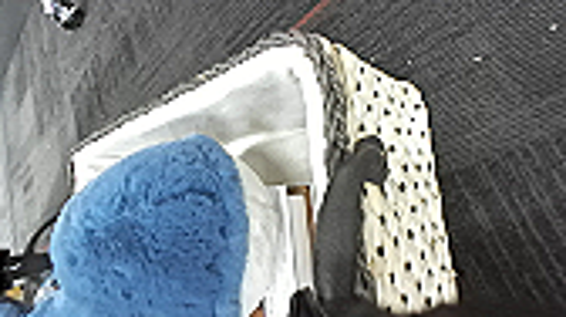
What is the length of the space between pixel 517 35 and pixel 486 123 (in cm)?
7.8

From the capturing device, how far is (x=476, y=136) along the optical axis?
272 millimetres

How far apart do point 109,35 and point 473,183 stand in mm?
841

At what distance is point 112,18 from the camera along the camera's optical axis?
2.409 feet

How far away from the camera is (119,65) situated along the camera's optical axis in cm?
71.1

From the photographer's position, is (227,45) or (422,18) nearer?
(422,18)

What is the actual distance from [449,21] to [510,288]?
252 mm

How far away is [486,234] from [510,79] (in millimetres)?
140

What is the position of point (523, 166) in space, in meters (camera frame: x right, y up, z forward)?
(0.214, -0.005, 0.251)

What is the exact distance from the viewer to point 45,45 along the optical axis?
107.1cm

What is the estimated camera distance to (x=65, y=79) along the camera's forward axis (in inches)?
37.02

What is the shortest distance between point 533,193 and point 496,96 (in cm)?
9.0

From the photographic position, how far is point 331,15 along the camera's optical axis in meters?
0.365

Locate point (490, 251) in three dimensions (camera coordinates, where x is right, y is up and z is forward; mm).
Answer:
(196, -82, 266)

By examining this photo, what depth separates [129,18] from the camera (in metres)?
0.679

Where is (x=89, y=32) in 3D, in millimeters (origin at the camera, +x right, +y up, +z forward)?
(-525, 365, 826)

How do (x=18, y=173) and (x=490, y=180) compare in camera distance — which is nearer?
(x=490, y=180)

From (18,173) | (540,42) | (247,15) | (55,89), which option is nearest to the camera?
(540,42)

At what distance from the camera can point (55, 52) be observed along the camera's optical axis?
1003mm

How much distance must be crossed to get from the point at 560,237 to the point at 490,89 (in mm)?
136

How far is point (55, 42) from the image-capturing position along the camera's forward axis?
3.288 ft

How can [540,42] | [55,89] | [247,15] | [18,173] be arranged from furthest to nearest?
[18,173] > [55,89] > [247,15] > [540,42]

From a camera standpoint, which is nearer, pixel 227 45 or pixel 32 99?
pixel 227 45
